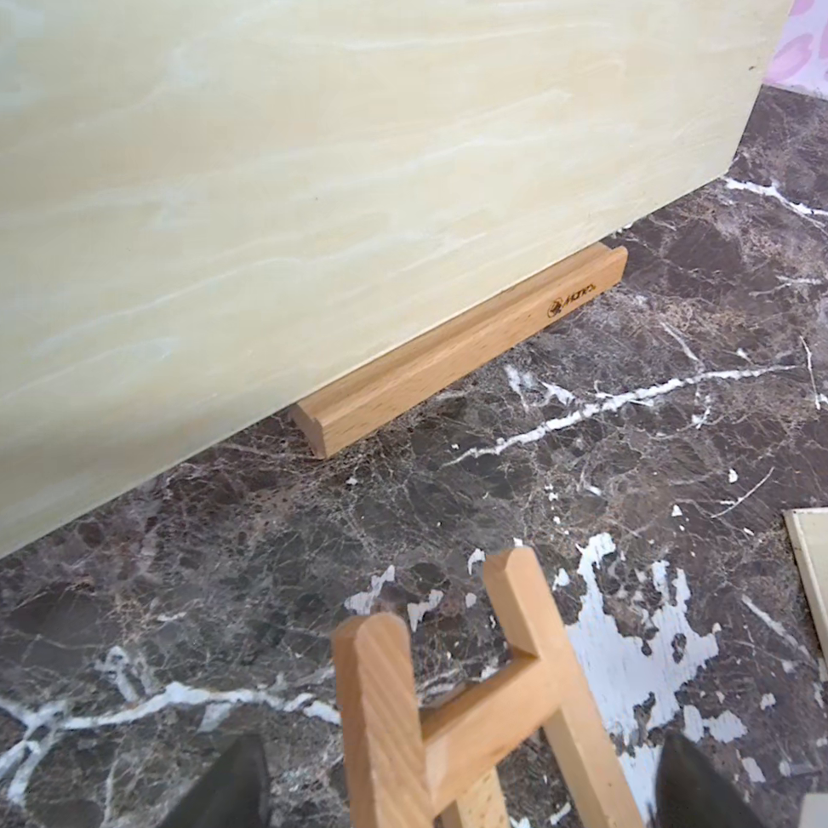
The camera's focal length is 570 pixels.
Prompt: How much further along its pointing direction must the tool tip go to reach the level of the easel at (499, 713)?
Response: 4.6 centimeters

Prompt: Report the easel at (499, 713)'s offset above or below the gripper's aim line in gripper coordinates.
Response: down 4.7 centimeters

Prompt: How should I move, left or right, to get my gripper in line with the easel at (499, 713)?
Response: right

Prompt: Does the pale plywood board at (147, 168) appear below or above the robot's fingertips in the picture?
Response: above

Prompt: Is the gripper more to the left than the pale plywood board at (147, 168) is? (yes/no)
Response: no

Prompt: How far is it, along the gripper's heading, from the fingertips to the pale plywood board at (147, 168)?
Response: 9.6 centimeters

